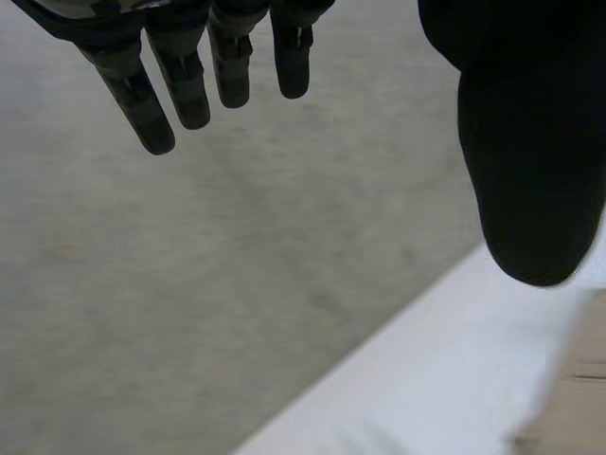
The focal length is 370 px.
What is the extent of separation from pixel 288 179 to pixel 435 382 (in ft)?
1.27

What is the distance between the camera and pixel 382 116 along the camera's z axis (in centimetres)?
70.4

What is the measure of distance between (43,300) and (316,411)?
0.42 meters

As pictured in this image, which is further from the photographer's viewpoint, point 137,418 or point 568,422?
point 137,418

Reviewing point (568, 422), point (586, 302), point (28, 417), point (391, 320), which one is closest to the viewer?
point (568, 422)

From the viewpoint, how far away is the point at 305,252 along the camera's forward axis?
2.086ft

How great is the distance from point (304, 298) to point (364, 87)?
1.338 ft

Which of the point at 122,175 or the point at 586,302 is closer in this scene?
the point at 586,302

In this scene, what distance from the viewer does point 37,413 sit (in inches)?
20.17

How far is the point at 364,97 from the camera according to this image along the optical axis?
700mm

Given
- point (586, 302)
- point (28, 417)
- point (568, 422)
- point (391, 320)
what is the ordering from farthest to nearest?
point (391, 320)
point (28, 417)
point (586, 302)
point (568, 422)

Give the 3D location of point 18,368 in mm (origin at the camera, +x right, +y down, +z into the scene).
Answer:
(-397, 191, 513)

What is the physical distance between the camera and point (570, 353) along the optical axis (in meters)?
0.33

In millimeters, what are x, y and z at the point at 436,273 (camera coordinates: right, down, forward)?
(247, 80, 694)

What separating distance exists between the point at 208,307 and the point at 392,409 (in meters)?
0.31

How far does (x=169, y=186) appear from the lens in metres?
0.59

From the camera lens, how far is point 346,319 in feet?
2.10

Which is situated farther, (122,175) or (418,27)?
(418,27)

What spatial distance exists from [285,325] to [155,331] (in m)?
0.20

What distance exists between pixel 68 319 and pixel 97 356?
68 millimetres

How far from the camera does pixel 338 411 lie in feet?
1.60

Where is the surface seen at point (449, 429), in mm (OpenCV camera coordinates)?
(134, 183, 340)

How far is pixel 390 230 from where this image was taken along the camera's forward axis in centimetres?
68.1
